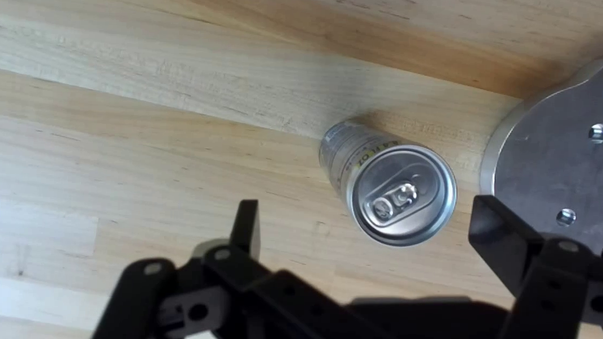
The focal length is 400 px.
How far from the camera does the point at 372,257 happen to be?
34.8cm

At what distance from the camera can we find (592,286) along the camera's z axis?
0.114m

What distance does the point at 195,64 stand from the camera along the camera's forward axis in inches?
12.14

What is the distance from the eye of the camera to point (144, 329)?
0.086 meters

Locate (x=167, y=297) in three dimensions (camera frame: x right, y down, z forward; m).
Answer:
(-0.035, 0.034, 0.103)

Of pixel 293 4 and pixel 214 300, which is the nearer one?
pixel 214 300

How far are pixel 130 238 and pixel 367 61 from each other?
24.5 cm

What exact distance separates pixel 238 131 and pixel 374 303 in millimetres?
240

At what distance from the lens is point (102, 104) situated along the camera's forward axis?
30.9 centimetres

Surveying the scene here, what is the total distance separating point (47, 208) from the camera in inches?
12.60

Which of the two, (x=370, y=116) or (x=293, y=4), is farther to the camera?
(x=370, y=116)

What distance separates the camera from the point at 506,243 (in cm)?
13.7

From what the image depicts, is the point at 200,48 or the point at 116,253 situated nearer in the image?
the point at 200,48

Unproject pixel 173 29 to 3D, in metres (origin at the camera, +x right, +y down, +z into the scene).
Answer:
(-0.098, -0.107, 0.302)

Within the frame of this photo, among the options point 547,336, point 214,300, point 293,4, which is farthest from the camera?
point 293,4

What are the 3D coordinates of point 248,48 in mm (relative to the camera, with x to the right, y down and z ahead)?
(-42, -95, 309)

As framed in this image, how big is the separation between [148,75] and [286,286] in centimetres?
26.3

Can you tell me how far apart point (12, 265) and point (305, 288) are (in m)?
0.342

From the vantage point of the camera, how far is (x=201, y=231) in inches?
13.15

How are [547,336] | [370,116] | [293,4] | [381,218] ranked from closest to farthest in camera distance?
[547,336]
[381,218]
[293,4]
[370,116]

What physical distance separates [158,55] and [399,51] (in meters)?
0.189

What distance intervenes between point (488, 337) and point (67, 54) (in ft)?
1.085

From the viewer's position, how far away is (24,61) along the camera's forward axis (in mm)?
298
